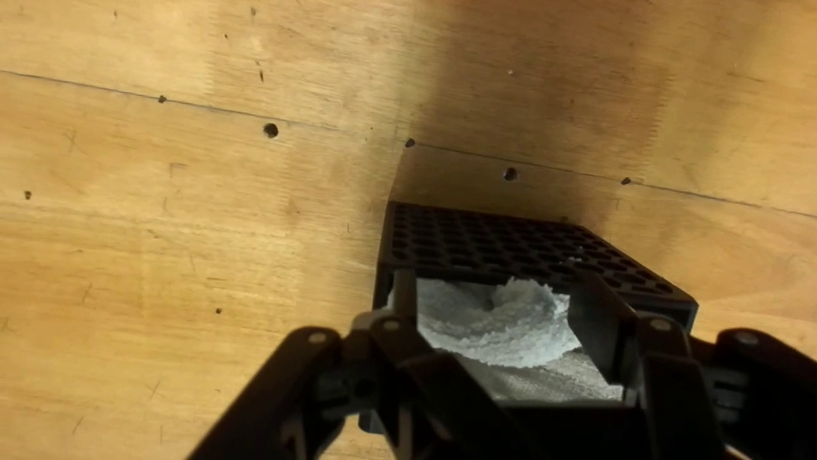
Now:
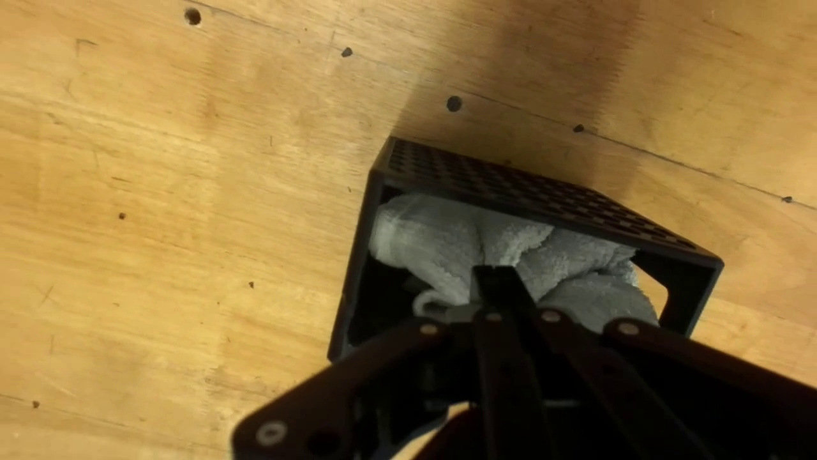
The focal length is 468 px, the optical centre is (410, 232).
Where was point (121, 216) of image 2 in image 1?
[218, 311]
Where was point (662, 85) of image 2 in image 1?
[697, 133]
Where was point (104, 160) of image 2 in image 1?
[199, 264]
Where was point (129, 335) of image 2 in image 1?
hidden
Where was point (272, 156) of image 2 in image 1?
[350, 241]
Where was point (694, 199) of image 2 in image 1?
[740, 229]
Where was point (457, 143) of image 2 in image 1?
[516, 208]
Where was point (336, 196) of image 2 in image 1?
hidden
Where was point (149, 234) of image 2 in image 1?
[244, 324]
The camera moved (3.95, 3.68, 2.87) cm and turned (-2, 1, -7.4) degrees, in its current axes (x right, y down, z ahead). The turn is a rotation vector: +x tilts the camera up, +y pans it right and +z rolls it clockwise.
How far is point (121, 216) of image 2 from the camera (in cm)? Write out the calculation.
Match in image 1: (218, 311)
Lens distortion: small
With the camera's turn undone = (218, 311) rotated by (2, -1, 7.4) degrees = (202, 269)
Parallax in x = 202 - 121 = 81 px
Pixels from centre = 202 - 410 = -208 px
Depth = (focal length * move right - pixels from centre * move ahead) / parallax = (468 * 3.95 - (-208) * 2.87) / 81 = (1848.6 - (-596.96)) / 81 = 2445.56 / 81 = 30.2 cm
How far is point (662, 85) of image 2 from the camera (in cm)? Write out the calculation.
Match in image 1: (697, 133)
Lens distortion: small
With the camera's turn undone = (697, 133) rotated by (2, -1, 7.4) degrees = (699, 154)
Parallax in y = 154 - 85 = 69 px
Pixels from centre = 154 - 232 = -78 px
Depth = (focal length * move down - pixels from centre * move ahead) / parallax = (468 * 3.68 - (-78) * 2.87) / 69 = (1722.24 - (-223.86)) / 69 = 1946.1 / 69 = 28.2 cm
